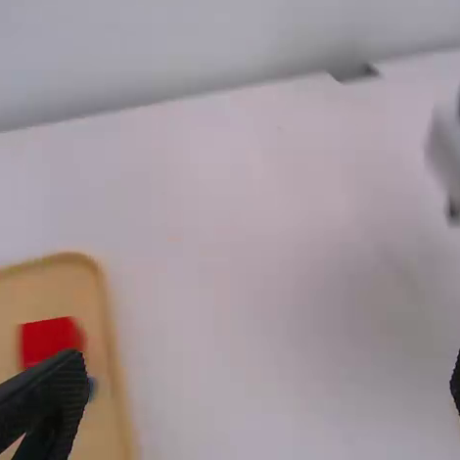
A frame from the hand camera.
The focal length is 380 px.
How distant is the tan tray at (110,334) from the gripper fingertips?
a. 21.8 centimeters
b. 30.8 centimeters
a.
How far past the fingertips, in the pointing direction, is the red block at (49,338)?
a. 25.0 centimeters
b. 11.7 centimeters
b.
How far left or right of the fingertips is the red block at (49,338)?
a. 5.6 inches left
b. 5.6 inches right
a.
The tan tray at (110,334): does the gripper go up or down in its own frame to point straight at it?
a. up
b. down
b.
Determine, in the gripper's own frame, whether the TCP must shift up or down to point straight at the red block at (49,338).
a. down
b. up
a.
